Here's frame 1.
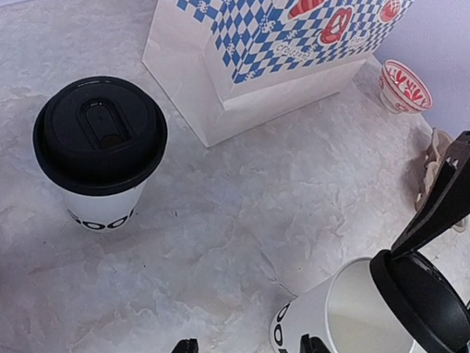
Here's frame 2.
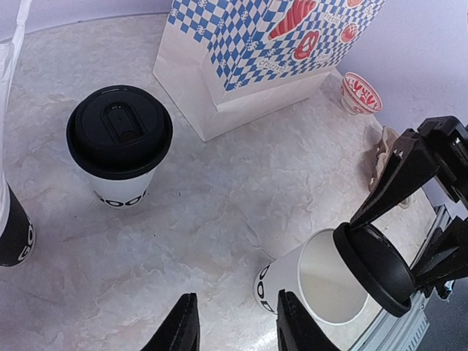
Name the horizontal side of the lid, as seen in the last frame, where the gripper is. right
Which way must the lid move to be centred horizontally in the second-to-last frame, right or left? right
